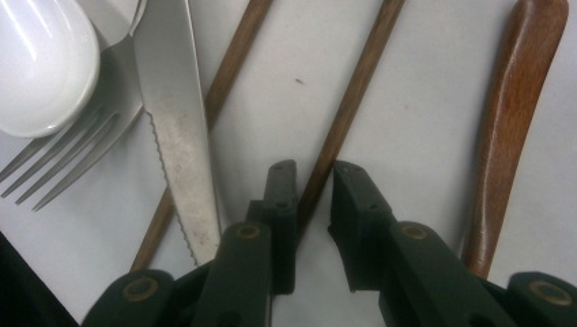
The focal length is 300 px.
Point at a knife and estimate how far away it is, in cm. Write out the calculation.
Position in the image: (178, 136)
Edges: (155, 135), (205, 127)
Apparent size = √((205 − 155)² + (135 − 127)²) = 51 px
True size ≈ 1.7 cm
Depth = focal length × true size ÷ apparent size = 300 × 1.7 ÷ 51 = 10.0 cm
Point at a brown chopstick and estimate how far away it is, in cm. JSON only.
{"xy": [354, 93], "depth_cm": 10.6}
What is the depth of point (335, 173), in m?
0.090
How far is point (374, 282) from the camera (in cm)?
7.2
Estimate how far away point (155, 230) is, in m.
0.114
